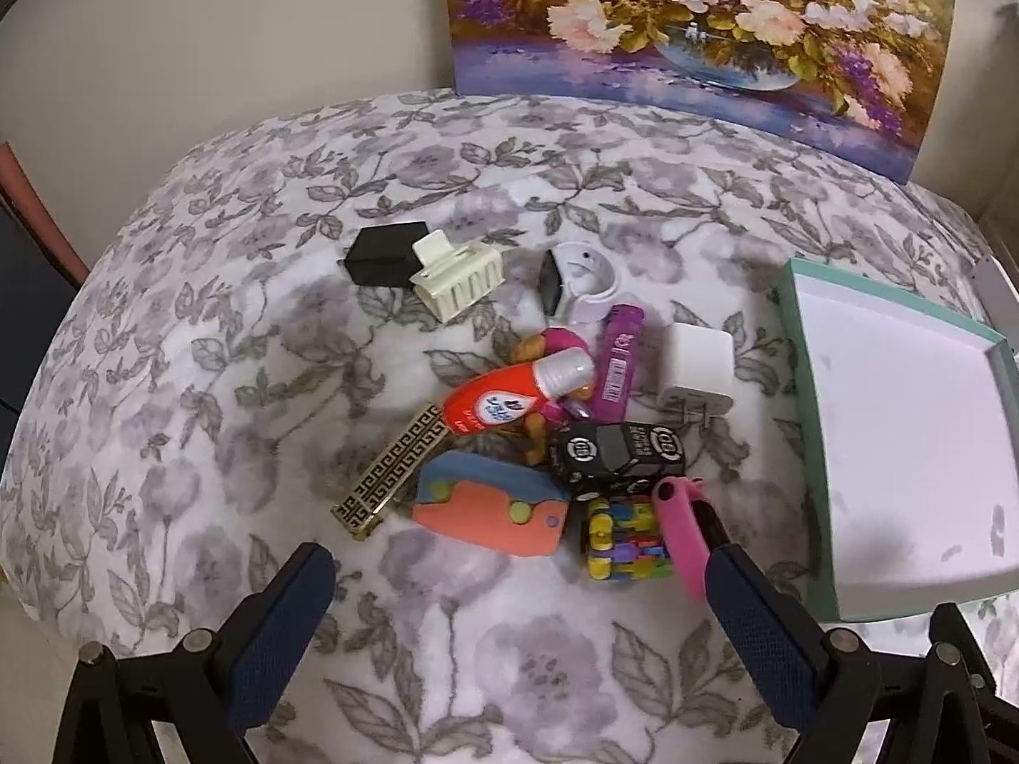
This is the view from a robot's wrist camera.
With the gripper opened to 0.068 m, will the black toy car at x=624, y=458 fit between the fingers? Yes
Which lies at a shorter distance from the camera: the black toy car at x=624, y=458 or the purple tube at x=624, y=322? The black toy car
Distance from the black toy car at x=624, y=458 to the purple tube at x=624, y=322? 9.9 cm
